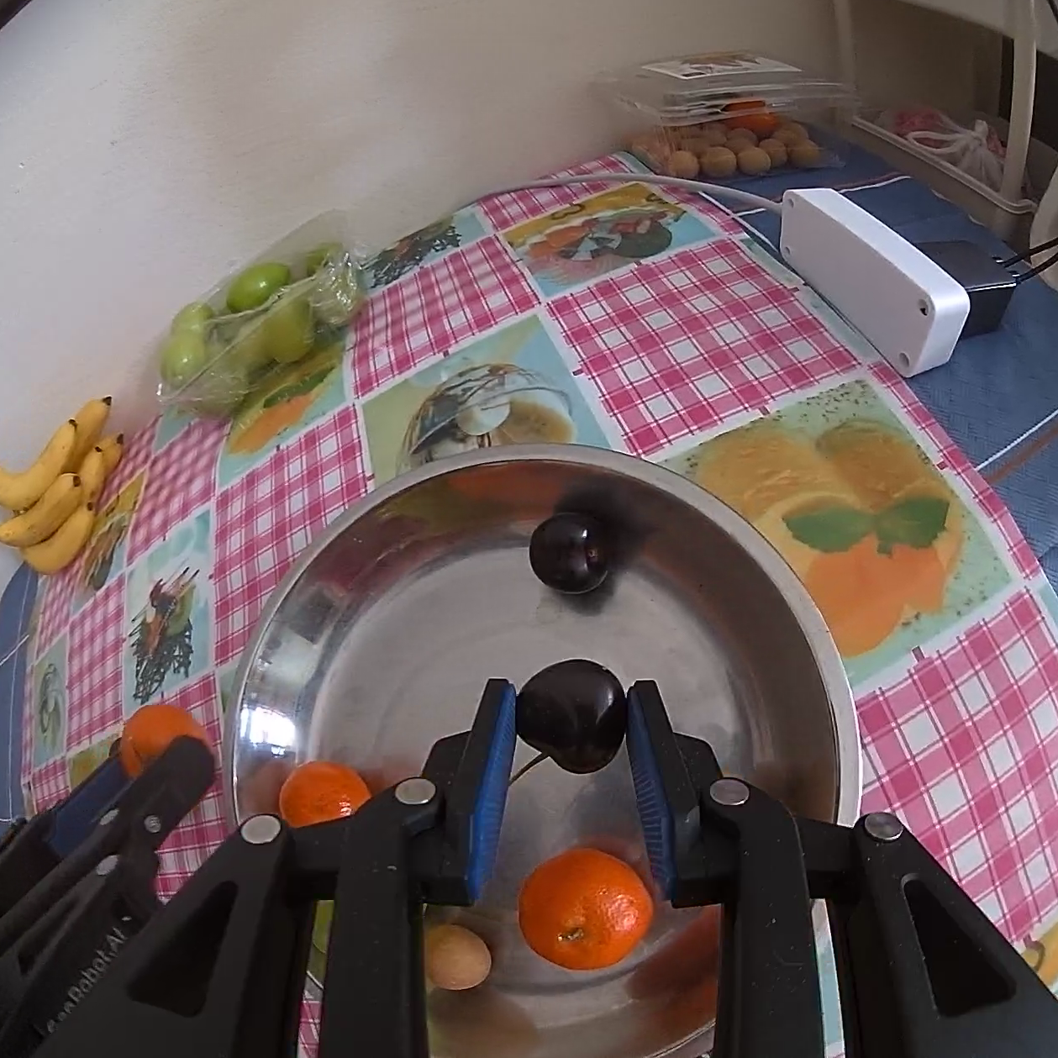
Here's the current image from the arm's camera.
Q: If the two objects switched spots, which would shift right in the camera's view, the green fruit @ (x=254, y=286) or the dark plum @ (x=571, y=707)?
A: the green fruit
Q: After rotating the picture a whole turn, is the dark plum on the left or right of the green fruit @ (x=254, y=286)?
A: right
Q: With only the camera's flash lighting them and equally reflective surfaces, which should I tell someone will look dimmer, the green fruit @ (x=254, y=286) or the dark plum?
A: the green fruit
Q: Which wording, closer to or farther from, turns 'the dark plum is ___ the lens than the green fruit @ (x=254, y=286)' into an incorrect statement?
A: farther from
Q: Discarding the one that sits higher in the picture, which of the green fruit @ (x=254, y=286) or the dark plum is kept?
A: the dark plum
Q: Looking from the bottom of the picture upward, is the tangerine @ (x=586, y=907) seen later than the green fruit @ (x=254, y=286)?
A: no
